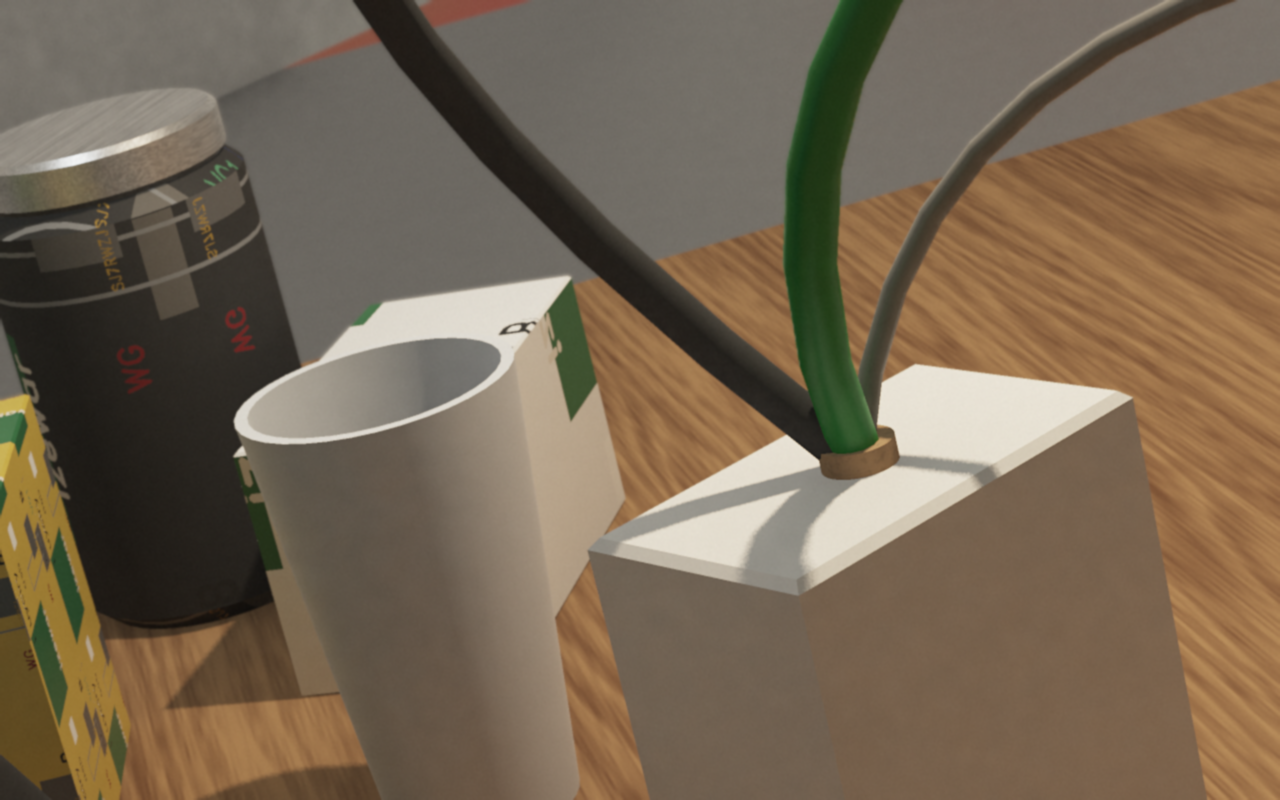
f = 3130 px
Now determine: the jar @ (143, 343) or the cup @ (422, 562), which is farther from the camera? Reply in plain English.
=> Seen from the camera, of the jar @ (143, 343) and the cup @ (422, 562) the further one is the jar.
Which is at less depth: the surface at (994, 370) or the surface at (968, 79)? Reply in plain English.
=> In this photo, of the surface at (994, 370) and the surface at (968, 79), the one closer to the camera is the surface at (994, 370).
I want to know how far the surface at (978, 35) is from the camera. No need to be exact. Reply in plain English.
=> The image puts the surface at (978, 35) at a depth of 4446 mm.
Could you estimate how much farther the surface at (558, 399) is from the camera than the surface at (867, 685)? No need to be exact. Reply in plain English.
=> The camera's distance to the surface at (558, 399) is greater than its distance to the surface at (867, 685) by 305 mm.
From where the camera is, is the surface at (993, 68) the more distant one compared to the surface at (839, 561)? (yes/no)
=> yes
